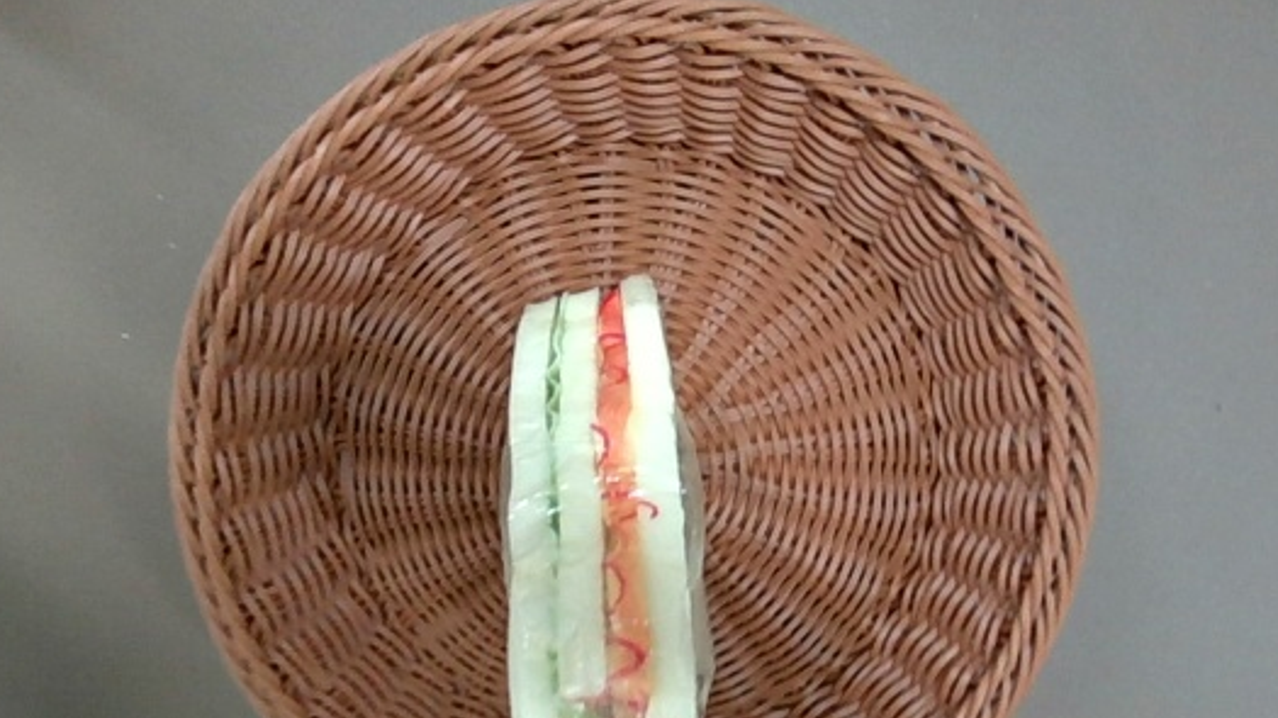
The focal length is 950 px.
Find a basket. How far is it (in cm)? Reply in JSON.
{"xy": [921, 341], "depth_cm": 33.0}
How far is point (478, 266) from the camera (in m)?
0.33
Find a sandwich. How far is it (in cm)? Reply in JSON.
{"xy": [604, 534], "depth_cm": 25.5}
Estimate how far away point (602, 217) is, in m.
0.32
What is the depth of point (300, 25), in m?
0.33
